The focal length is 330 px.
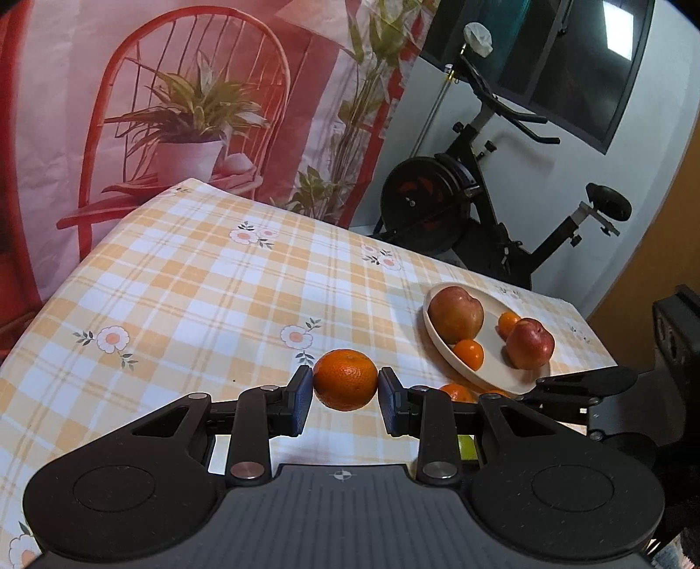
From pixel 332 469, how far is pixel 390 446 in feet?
0.660

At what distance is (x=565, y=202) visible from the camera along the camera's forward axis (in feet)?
3.989

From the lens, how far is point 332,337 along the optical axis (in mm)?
319

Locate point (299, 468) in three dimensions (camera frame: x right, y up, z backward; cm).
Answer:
(-0.9, -3.6, -6.1)

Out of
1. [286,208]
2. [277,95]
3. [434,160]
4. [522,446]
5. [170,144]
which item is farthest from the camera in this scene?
[434,160]

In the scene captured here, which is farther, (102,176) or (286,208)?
(286,208)

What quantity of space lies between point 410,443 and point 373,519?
22.4 centimetres

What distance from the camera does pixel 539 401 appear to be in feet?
0.651

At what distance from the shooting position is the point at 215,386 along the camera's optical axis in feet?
0.759

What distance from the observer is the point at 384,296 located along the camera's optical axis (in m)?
0.409

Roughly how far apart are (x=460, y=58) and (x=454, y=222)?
0.752 metres

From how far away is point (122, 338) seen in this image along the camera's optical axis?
22.6 centimetres

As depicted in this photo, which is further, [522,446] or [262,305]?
[262,305]

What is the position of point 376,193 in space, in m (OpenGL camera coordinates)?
(0.178, 0.546, -1.669)

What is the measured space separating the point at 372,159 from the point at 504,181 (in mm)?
805

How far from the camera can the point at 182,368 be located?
0.230 meters

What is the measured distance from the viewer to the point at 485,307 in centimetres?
45.1

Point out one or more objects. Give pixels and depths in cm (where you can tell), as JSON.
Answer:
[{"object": "printed backdrop", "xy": [175, 110], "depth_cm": 41.8}, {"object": "table", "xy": [197, 285], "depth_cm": 30.9}, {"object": "mandarin", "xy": [344, 379], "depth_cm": 14.6}, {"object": "exercise bike", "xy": [481, 210], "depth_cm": 127.7}, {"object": "beige plate", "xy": [490, 372]}]
